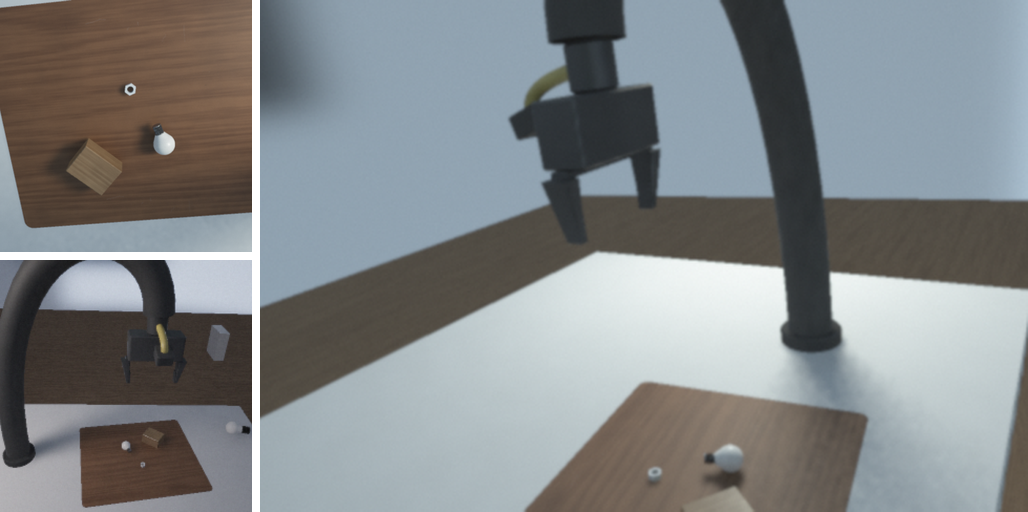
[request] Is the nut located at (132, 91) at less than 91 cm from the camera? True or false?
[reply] True
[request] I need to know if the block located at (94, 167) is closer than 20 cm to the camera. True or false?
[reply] False
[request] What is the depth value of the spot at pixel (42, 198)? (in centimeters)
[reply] 42.1 cm
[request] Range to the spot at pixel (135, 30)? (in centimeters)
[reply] 35.4 cm
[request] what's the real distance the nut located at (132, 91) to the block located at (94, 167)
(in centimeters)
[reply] 10.7 cm
